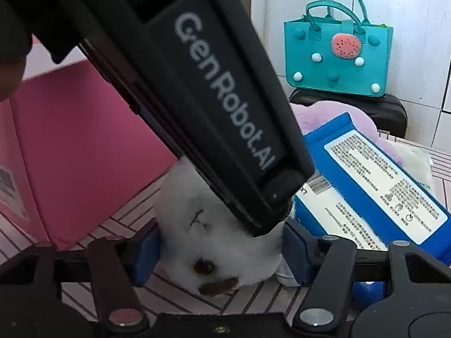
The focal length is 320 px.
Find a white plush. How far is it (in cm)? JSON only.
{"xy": [202, 237], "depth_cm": 12.3}
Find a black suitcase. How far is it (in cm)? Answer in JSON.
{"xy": [386, 110], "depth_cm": 79.6}
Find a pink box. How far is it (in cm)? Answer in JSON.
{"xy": [58, 155], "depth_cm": 15.5}
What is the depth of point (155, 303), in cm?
15.6
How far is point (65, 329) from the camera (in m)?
0.049
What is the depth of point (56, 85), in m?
0.141
